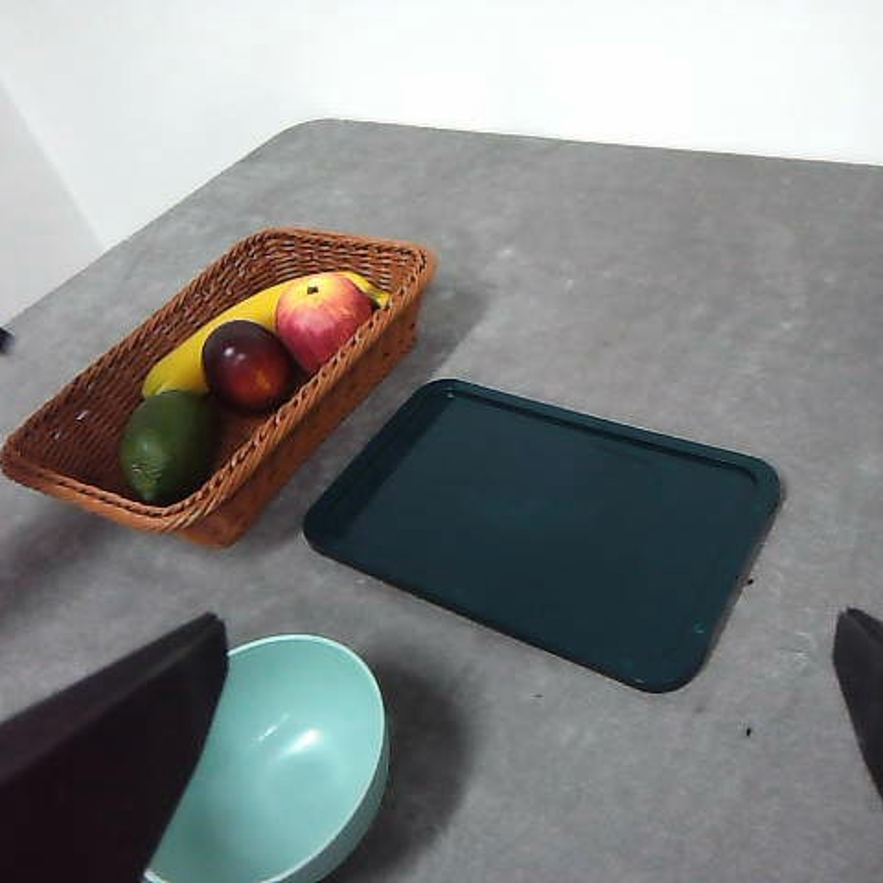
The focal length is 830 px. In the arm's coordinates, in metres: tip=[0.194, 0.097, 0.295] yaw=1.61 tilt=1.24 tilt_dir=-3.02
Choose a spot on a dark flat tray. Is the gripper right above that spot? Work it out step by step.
Dark flat tray: pixel (543, 525)
Going straight down, the gripper lands: below the image
Gap right in the image ≈ -0.050 m
Gap up in the image ≈ 0.265 m
Image right, in the arm's axes = (cos(yaw), sin(yaw)) = (cos(1.61), sin(1.61)) = (-0.039, 0.999)
Image up, in the arm's axes = (-sin(yaw), cos(yaw)) = (-0.999, -0.039)
Move = gap right × image right + gap up × image up = -0.050 × (-0.039, 0.999) + 0.265 × (-0.999, -0.039) = (-0.263, -0.060) m
New position = tip + move = (0.194, 0.097) + (-0.263, -0.060) = (-0.069, 0.037) m
Length of the move = √((-0.263)² + (-0.060)²) = 0.270 m
Lined up (within 0.02 m)? 0.270 ≥ 0.02, so no
